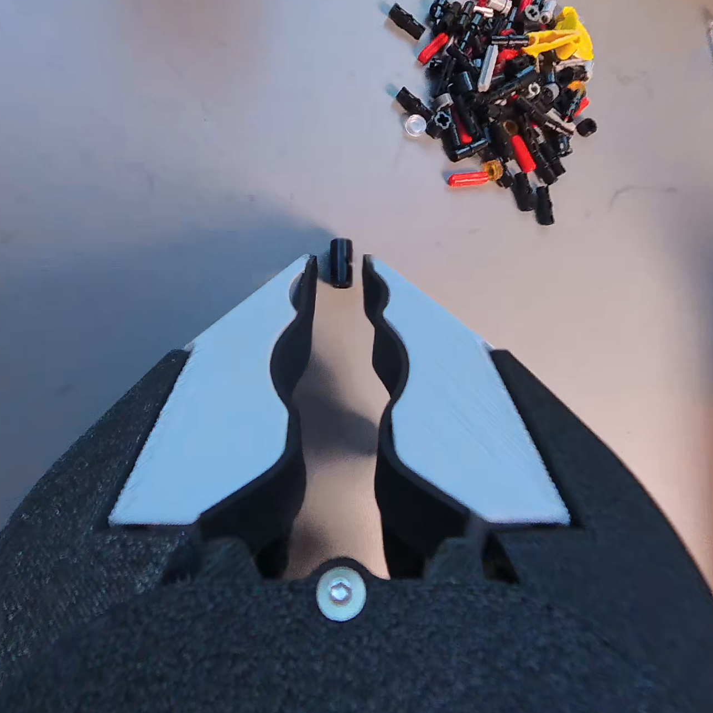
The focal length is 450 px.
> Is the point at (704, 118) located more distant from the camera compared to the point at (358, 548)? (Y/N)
Y
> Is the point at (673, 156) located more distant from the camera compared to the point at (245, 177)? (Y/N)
Y
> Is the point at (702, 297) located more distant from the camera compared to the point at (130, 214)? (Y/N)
Y
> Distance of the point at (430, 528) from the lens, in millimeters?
about 74 mm
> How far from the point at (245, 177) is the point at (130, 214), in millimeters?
about 39 mm
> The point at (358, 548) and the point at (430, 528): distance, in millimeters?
about 86 mm
